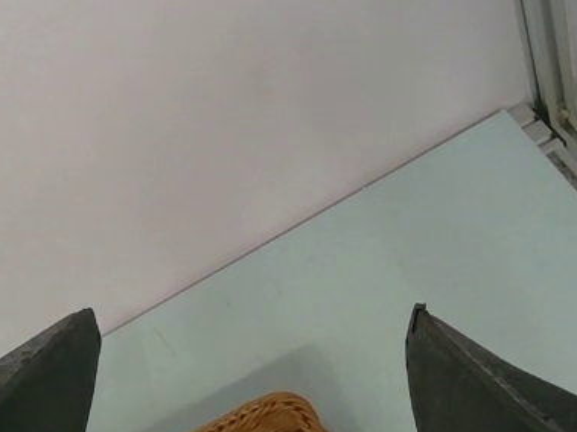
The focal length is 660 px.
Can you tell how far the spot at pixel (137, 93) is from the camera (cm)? Depth: 54.2 centimetres.
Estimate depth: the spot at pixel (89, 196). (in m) The depth is 0.597 metres.
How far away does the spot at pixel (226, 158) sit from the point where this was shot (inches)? That's 24.3 inches.
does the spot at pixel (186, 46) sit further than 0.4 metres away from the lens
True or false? True.
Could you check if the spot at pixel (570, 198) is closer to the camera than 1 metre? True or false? True.
